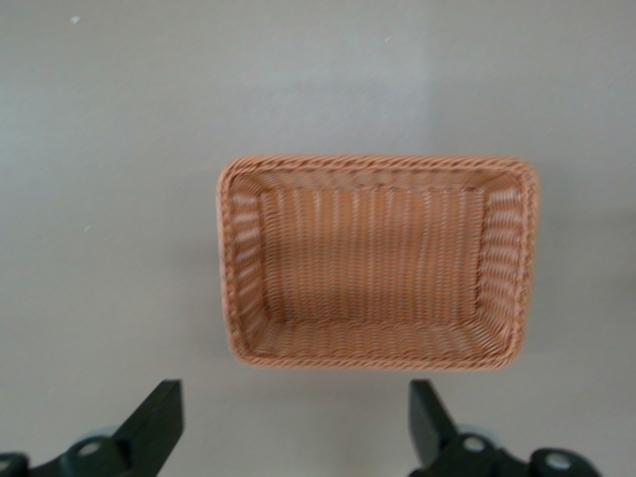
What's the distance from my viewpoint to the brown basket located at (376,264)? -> 48.2 centimeters.
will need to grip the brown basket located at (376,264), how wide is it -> 23.8 centimeters.
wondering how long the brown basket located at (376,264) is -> 33.9 centimeters.
